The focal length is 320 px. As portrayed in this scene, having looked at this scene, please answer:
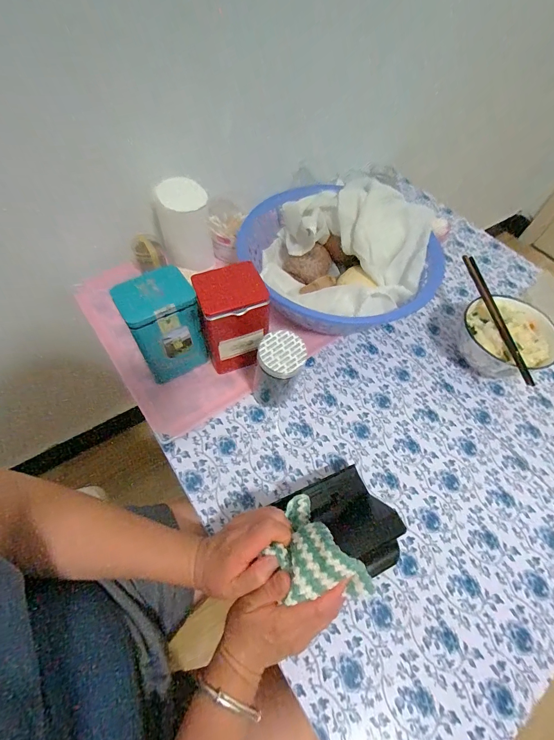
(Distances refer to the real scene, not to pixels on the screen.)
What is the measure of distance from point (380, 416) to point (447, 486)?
0.12 meters

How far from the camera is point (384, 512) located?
0.37 metres

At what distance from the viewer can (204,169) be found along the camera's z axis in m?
0.51

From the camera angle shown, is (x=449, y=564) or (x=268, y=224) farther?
(x=268, y=224)

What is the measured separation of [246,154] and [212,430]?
1.437 ft

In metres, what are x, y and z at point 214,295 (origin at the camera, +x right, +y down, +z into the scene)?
(-0.076, -0.090, 0.392)

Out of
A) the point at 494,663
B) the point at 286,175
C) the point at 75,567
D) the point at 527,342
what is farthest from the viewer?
the point at 286,175

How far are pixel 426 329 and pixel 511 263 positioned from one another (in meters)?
0.29

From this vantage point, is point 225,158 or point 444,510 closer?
point 444,510

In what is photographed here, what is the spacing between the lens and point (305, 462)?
43.4 cm

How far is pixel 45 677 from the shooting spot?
262 mm

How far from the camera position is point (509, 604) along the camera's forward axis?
368 millimetres

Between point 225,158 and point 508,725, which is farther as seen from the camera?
point 225,158

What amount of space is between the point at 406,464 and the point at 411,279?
296 mm

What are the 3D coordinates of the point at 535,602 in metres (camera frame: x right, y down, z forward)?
(0.294, 0.264, 0.369)

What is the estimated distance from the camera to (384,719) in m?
0.31

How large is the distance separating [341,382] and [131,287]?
0.32m

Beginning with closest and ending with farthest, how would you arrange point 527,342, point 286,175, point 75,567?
point 75,567 → point 527,342 → point 286,175

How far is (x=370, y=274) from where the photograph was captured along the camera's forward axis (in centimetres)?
53.8

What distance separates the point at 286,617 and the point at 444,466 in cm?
28.3

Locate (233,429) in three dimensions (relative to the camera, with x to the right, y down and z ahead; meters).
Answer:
(-0.061, 0.082, 0.452)

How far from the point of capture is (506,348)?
46.0 cm

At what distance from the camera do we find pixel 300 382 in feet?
1.60
